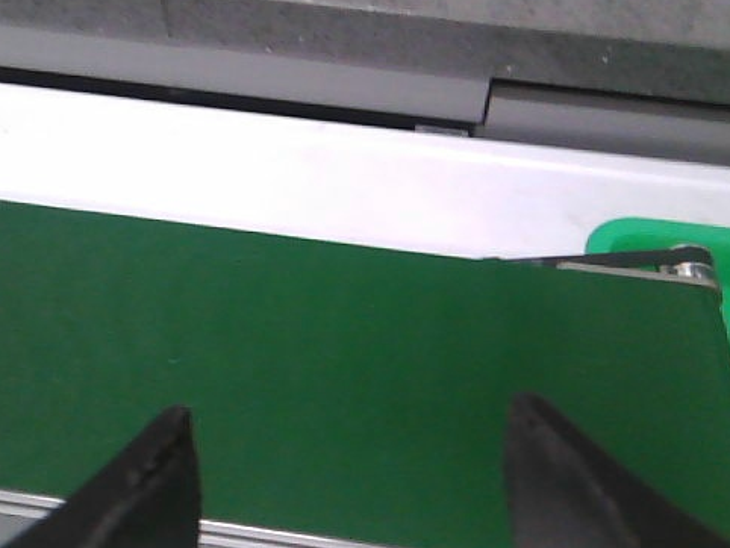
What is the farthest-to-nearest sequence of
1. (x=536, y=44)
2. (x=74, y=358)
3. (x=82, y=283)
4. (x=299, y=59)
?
(x=299, y=59), (x=536, y=44), (x=82, y=283), (x=74, y=358)

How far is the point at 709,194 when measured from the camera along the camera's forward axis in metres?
0.515

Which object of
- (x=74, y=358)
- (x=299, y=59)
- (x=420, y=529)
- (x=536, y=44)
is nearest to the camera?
(x=420, y=529)

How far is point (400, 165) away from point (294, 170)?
0.240 ft

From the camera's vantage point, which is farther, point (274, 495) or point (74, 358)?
point (74, 358)

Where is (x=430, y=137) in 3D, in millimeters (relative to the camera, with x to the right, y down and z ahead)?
(47, -99, 536)

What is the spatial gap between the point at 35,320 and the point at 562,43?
0.346 metres

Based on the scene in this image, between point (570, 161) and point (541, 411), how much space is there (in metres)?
0.451

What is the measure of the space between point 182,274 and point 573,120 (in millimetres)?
313

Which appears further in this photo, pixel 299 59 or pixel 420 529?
pixel 299 59

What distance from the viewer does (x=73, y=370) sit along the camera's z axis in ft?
1.039

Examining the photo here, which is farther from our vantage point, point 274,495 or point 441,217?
point 441,217

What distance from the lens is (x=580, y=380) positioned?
0.329 m

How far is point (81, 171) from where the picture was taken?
489mm

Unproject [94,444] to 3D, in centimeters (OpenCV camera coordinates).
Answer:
(-10.7, 6.7, 29.6)

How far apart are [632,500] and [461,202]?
0.421m

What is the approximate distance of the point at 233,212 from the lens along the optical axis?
0.476 metres

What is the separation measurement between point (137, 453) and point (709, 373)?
303 millimetres

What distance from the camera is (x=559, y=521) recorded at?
0.295 ft

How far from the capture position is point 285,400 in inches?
12.37

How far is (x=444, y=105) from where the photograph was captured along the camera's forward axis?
53.0cm

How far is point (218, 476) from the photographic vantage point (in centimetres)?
29.1

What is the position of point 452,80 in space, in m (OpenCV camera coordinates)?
(0.060, -0.133, 0.512)
